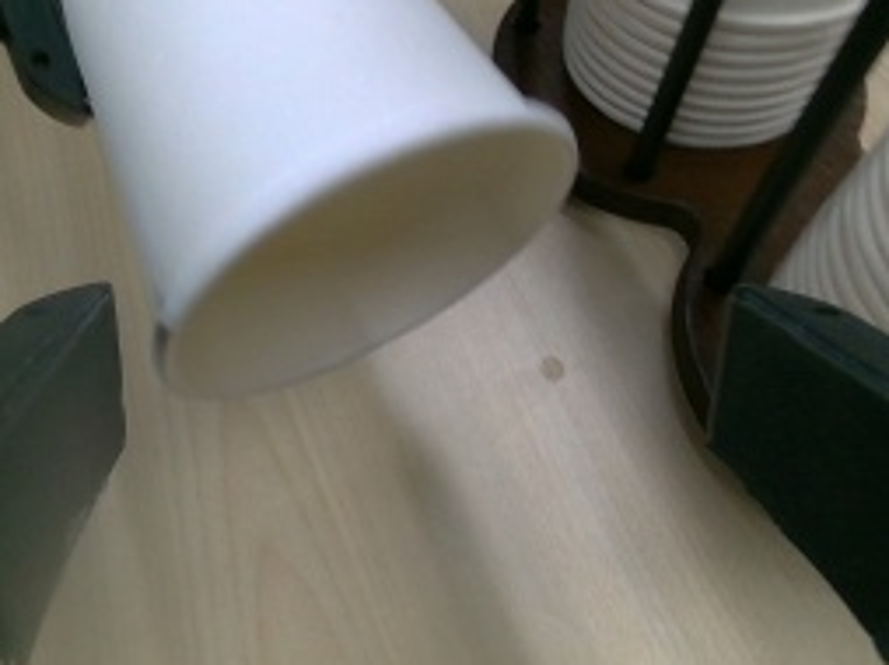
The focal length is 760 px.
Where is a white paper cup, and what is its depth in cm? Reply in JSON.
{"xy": [341, 166], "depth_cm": 8.4}
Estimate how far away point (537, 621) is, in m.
0.160
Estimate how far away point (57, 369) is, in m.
0.074
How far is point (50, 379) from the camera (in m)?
0.073
